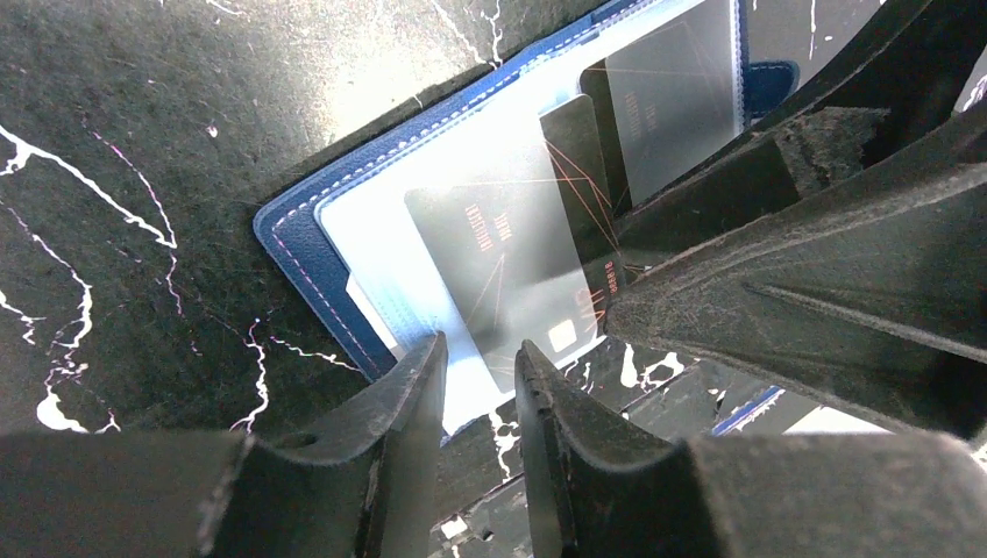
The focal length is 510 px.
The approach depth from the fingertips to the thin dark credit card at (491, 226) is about 1.8 centimeters.
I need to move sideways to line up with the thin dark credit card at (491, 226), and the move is 0.4 centimeters to the right.
